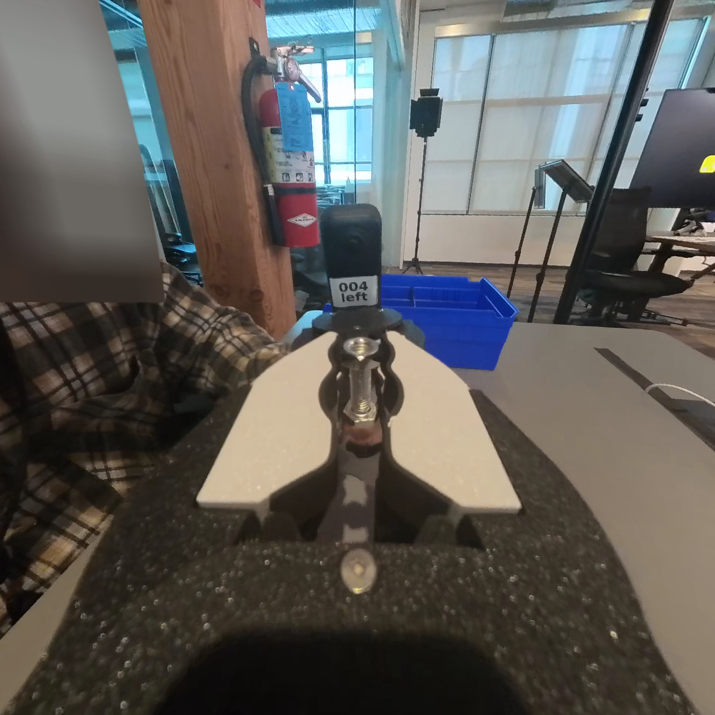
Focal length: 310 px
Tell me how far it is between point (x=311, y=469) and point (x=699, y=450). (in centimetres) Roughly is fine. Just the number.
47
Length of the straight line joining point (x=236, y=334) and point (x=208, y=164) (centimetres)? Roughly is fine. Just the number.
47
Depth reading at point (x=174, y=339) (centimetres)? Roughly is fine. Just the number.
40
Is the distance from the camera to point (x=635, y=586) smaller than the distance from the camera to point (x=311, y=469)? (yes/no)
No
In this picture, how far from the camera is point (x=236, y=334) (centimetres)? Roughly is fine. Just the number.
42
